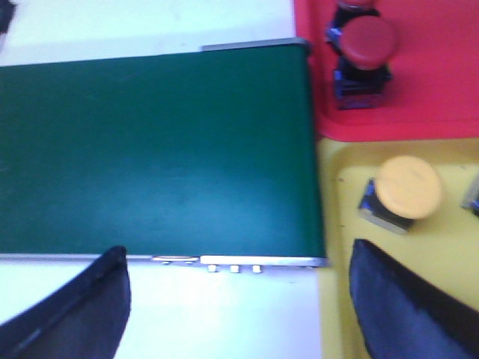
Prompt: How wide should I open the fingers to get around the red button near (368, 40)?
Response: 1.5 in

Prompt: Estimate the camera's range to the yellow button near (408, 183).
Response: 8.6 in

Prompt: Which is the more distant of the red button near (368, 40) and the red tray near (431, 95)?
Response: the red tray

